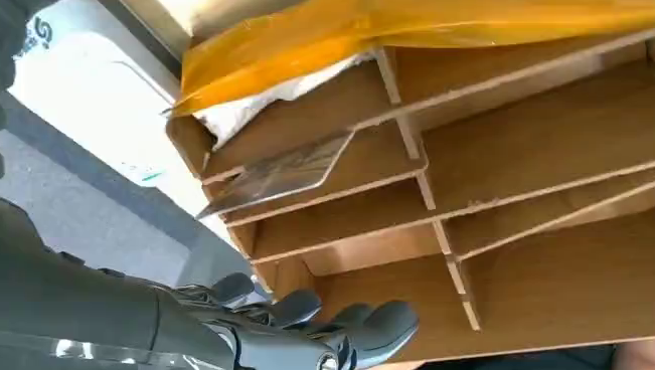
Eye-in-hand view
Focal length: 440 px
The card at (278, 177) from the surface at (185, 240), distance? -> 182.7cm
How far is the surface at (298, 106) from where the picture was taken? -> 20.3cm
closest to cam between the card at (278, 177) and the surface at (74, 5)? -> The card at (278, 177)
